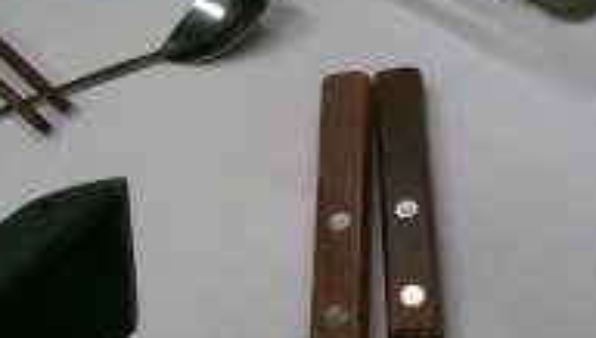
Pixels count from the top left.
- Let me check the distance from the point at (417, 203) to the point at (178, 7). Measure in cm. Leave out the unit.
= 15.9
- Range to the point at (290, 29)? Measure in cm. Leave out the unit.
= 26.0
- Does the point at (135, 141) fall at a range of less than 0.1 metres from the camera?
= no
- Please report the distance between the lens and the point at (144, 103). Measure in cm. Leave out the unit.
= 24.7
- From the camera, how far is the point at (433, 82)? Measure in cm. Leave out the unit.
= 22.2
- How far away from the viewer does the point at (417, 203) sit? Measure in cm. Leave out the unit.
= 17.6
